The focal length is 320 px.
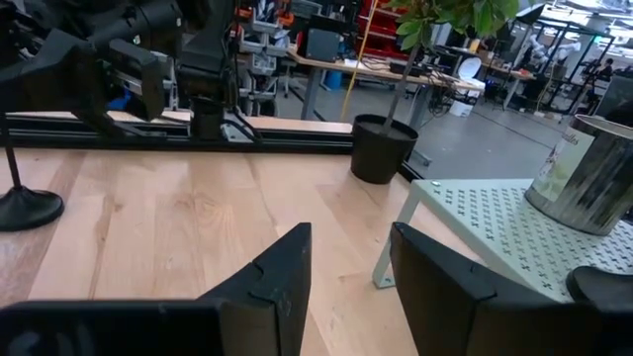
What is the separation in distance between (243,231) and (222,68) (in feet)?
0.835

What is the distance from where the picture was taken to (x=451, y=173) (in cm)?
280.0

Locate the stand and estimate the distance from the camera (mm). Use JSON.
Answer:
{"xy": [495, 218], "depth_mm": 270}

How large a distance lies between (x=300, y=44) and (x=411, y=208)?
6.720 feet

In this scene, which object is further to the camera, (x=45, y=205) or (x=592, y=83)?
(x=592, y=83)

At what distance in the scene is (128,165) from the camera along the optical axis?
45.8cm

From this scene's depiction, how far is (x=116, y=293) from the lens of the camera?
284 millimetres

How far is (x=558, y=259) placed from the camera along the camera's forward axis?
9.26 inches

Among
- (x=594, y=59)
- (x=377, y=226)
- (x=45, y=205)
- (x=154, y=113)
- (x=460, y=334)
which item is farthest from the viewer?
(x=594, y=59)

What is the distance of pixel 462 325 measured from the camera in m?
0.063

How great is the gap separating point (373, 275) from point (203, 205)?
0.761 ft

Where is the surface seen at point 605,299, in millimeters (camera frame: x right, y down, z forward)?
(166, 68, 184)

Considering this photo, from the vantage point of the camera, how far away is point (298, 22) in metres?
2.101

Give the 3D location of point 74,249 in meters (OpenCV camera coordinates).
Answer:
(-0.241, 0.068, 0.315)

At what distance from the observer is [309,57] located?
2119 mm

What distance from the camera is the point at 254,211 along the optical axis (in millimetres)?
431

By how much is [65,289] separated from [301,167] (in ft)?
1.205

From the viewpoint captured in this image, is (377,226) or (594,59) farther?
(594,59)
